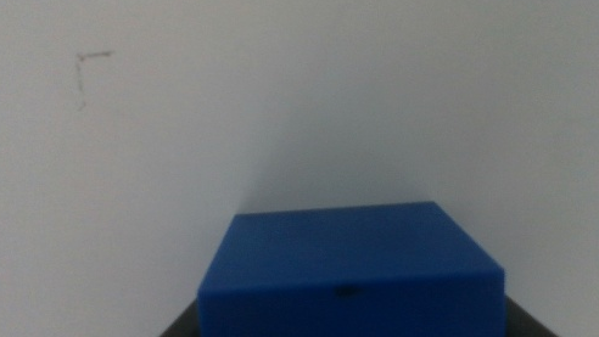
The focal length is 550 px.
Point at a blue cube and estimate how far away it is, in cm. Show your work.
Location: (352, 293)
Endpoints: (199, 308), (503, 308)
Size in the image = 503 - 199 = 304 px
Physical size ≈ 5.3 cm
Depth = focal length × physical size / size in the image = 550 × 5.3 / 304 = 9.6 cm
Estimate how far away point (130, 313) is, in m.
0.136
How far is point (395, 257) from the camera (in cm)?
10.4
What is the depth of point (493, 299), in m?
0.097
